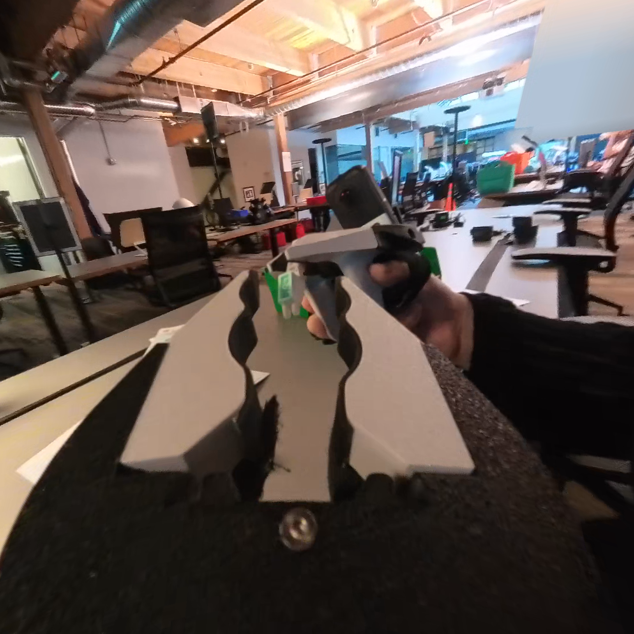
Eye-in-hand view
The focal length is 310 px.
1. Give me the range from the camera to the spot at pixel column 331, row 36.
4.499 m
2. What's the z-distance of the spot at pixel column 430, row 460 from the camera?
0.066 m
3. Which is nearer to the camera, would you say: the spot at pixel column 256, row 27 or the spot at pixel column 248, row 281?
the spot at pixel column 248, row 281
